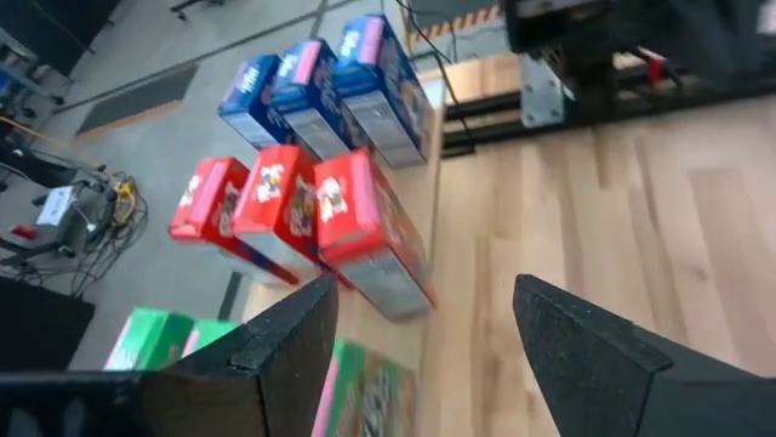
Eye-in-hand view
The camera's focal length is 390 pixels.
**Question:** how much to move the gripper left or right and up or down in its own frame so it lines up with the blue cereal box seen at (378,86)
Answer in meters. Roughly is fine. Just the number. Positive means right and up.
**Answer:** -0.02, 0.05

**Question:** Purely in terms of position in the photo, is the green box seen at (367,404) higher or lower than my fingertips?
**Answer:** lower

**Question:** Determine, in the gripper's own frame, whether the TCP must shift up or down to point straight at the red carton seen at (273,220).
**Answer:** down

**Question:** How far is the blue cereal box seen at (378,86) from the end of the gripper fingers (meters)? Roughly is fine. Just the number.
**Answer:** 0.24

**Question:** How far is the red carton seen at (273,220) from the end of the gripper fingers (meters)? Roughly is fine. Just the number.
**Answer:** 0.18

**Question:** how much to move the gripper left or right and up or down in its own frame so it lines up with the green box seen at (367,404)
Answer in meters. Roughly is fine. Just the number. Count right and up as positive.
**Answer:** -0.02, -0.11

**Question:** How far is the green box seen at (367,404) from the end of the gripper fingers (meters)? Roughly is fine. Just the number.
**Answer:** 0.14

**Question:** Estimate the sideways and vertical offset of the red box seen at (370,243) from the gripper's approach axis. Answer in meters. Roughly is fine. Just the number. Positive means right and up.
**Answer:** -0.02, -0.03

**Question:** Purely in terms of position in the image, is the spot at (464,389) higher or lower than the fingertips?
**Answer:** lower

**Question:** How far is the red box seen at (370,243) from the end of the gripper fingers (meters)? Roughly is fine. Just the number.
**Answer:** 0.12

